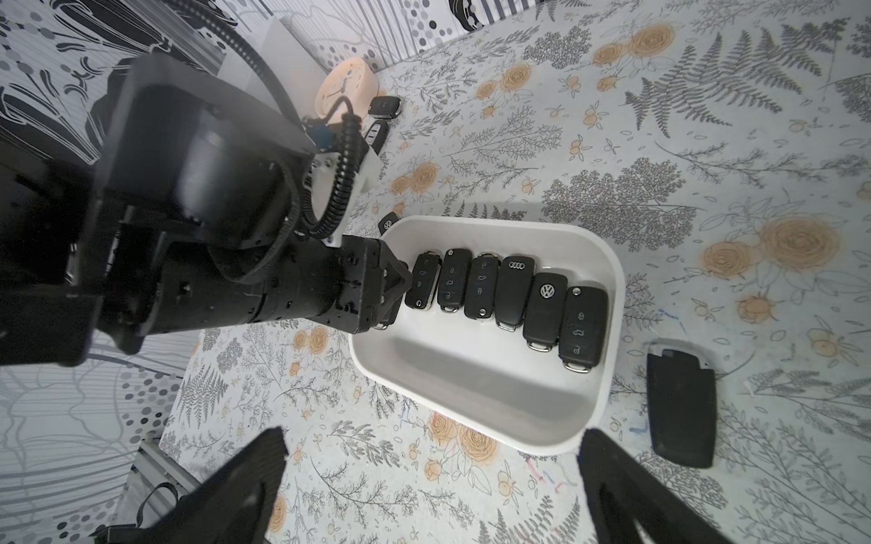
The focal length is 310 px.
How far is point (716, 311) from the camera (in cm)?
23.6
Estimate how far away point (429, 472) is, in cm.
30.6
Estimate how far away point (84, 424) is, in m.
0.537
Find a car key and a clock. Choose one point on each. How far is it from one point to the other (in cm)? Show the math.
Car key: at (518, 267), depth ~ 30.0 cm
Clock: at (352, 80), depth ~ 56.1 cm
Gap across the image ~ 39.8 cm
Depth gap = 56.1 - 30.0 = 26.1 cm
Distance = sqrt(gap across the image**2 + depth gap**2) = sqrt(39.8**2 + 26.1**2) = 47.6 cm
